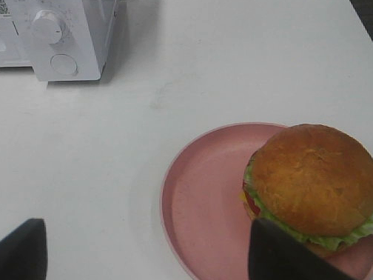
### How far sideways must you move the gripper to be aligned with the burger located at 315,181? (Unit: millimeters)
right: 135 mm

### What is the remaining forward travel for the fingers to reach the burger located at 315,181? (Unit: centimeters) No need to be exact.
16 cm

